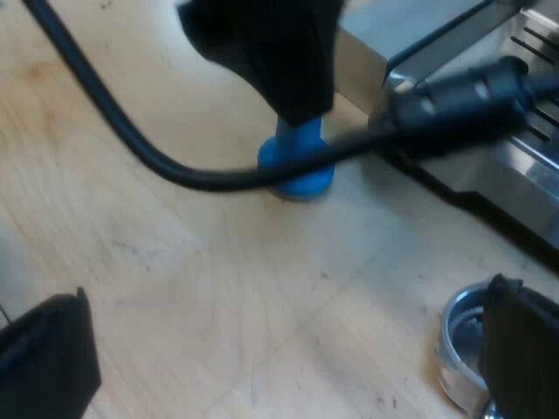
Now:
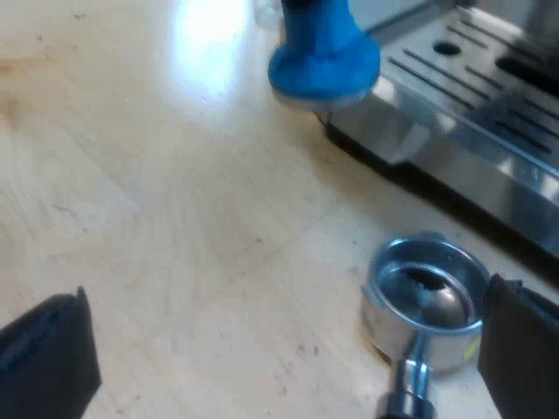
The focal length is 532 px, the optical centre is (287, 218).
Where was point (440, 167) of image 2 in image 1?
[511, 202]
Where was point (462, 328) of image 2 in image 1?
hidden
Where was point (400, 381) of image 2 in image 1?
out of view
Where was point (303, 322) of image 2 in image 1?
[378, 370]
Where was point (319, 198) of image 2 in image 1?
[380, 226]
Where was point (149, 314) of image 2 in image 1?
[225, 364]
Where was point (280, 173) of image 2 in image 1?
[338, 197]
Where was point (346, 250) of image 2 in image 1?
[413, 287]
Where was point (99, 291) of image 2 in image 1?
[172, 338]
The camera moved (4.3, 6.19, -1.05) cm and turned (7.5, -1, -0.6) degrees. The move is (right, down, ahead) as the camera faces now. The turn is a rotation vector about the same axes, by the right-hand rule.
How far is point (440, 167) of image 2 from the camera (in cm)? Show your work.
In image 1: (511, 202)
Lens distortion: small
Corrected for the turn = (511, 202) rotated by (-7.5, 1, 0.6) degrees = (523, 274)
Disparity in y = 274 - 167 = 107 px
Pixels from centre = 274 - 218 = 56 px
Depth = (focal length · move down - pixels from centre · move ahead) / disparity = (532 · 6.19 - 56 · (-1.05)) / 107 = (3293.08 - (-58.8)) / 107 = 3351.88 / 107 = 31.3 cm
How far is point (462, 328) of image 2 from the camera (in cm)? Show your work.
In image 1: hidden, so can't triangulate
Depth by eye ≈ 22.9 cm
